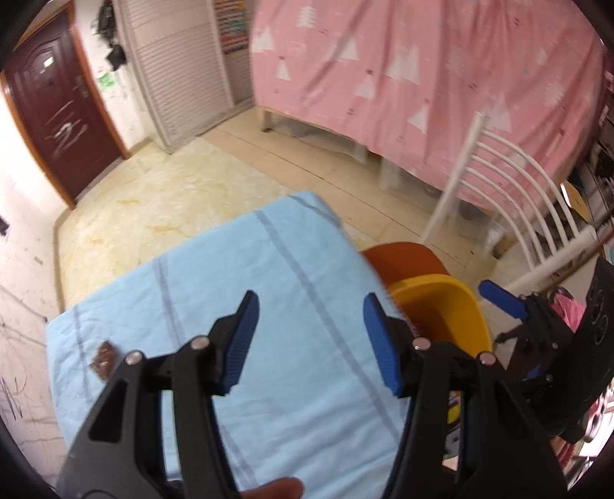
Which is farther away in this picture, the surface at (311, 194) or the surface at (208, 362)?
(1) the surface at (208, 362)
(2) the surface at (311, 194)
-> 2
Quick one: depth of the surface at (211, 222)?
(1) 2.535 metres
(2) 0.655 metres
(3) 1.288 metres
-> 3
Estimate the camera's range to the surface at (220, 126).
(1) 3.635 metres
(2) 1.902 metres
-> 2
Is the gap between the camera and the surface at (167, 414) smaller than 0.08 metres?
(1) No
(2) Yes
-> 1
